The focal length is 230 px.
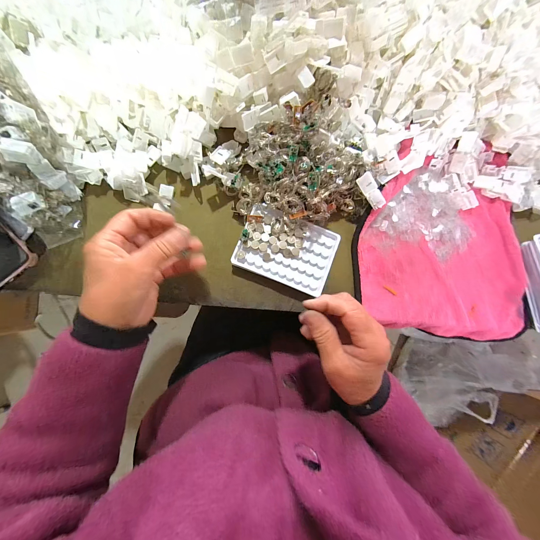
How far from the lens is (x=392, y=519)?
0.18m

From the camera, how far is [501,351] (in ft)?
3.64

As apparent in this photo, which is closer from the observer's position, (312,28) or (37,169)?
(37,169)

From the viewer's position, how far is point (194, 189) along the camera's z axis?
13.13 inches

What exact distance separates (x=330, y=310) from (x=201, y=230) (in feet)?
0.68

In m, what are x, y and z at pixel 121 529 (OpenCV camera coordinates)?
(-0.103, 0.179, 0.160)

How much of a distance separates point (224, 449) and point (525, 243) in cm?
49.2

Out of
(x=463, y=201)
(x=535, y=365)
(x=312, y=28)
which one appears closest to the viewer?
(x=312, y=28)

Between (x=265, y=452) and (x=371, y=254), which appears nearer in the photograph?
(x=265, y=452)

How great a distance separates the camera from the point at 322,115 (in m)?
0.32

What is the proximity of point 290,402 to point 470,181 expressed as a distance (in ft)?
1.41

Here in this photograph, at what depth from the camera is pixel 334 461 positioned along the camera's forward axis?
221 millimetres

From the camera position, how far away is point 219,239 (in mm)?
329

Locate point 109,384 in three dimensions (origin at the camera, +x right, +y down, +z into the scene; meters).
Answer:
(-0.152, 0.109, 0.220)

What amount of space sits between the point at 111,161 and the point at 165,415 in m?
0.37

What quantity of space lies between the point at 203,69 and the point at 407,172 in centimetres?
29.7

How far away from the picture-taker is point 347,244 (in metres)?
0.35

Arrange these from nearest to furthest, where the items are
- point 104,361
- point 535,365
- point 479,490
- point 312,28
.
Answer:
1. point 104,361
2. point 479,490
3. point 312,28
4. point 535,365

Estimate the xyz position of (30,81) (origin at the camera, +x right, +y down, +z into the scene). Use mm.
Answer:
(-261, -205, 252)

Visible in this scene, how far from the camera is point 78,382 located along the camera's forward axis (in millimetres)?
203

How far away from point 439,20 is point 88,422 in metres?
0.58

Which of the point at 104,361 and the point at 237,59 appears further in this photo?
the point at 237,59

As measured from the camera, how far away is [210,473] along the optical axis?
0.642ft
